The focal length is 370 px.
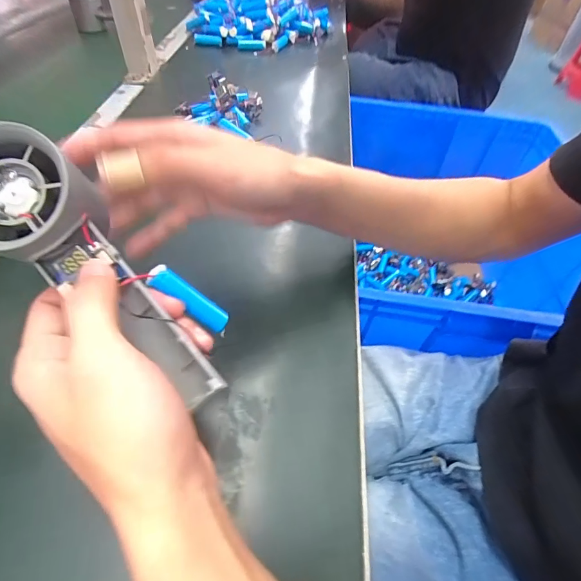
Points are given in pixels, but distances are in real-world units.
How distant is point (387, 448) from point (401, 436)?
0.86 inches

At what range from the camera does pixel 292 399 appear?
361 mm

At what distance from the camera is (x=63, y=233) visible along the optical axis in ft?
0.561

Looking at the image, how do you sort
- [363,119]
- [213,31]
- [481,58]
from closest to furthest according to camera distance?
[213,31] < [363,119] < [481,58]

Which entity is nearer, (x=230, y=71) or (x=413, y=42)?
(x=230, y=71)

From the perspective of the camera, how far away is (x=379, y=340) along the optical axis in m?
0.503

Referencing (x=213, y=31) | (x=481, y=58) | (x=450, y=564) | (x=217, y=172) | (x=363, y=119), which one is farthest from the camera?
(x=481, y=58)

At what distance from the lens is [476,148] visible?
0.822 meters

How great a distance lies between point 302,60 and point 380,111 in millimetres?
192

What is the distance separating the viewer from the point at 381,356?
43.0 centimetres

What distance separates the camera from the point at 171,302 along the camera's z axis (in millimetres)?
189

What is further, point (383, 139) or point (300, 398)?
point (383, 139)

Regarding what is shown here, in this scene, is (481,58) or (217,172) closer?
(217,172)

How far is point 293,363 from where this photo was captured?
36.9cm

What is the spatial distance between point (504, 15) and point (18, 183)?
108.4 centimetres

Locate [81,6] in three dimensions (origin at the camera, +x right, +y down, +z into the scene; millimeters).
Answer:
(-376, -509, 657)

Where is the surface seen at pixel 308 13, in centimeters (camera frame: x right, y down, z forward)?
(3.2, -53.1, 73.2)

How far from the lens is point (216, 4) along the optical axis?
713 mm

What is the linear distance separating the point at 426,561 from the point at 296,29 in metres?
0.807

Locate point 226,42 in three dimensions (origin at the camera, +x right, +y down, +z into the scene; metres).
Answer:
(-0.115, -0.439, 0.663)

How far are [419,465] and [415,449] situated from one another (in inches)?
0.82

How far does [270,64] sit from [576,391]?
2.275ft

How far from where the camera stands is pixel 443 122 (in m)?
0.810
